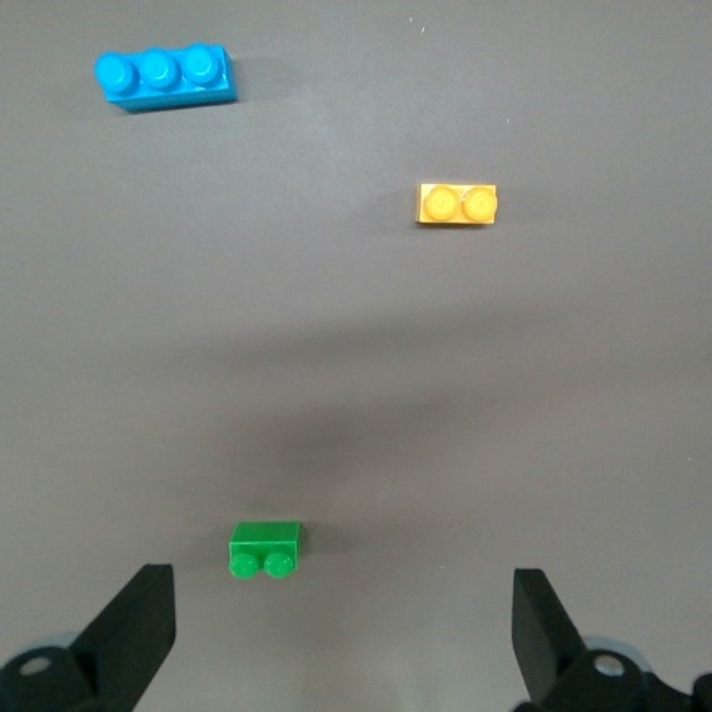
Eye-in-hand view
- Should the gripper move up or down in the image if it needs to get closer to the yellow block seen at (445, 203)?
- up
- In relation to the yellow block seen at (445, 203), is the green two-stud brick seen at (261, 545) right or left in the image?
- left
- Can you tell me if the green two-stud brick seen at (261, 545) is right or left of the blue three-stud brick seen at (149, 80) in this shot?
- right
